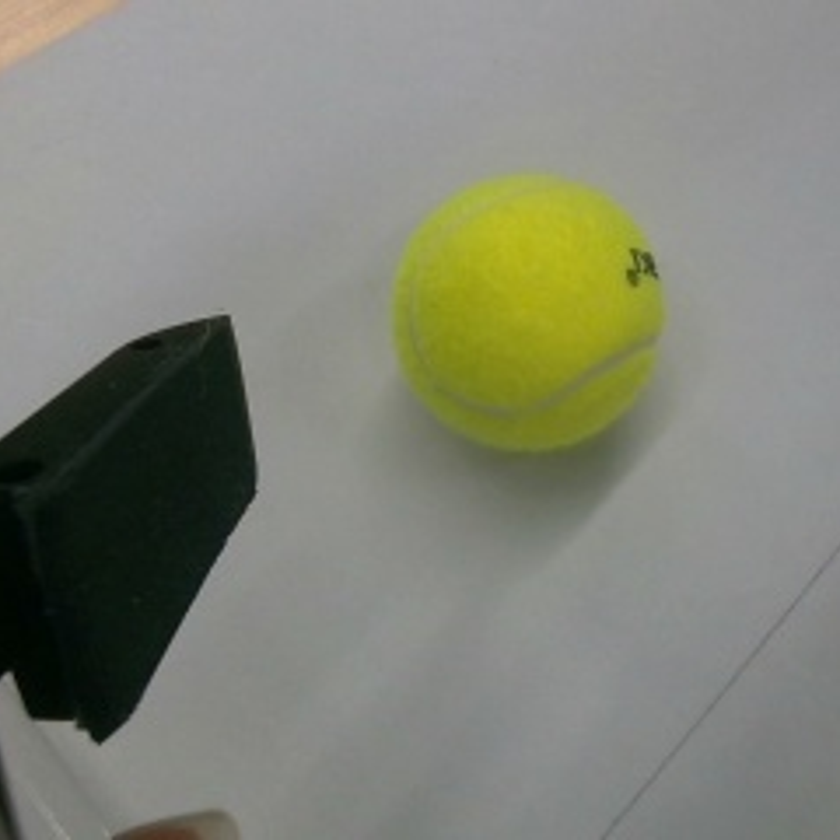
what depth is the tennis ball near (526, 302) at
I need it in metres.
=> 0.156 m
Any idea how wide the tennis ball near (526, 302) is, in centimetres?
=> 6.1 cm
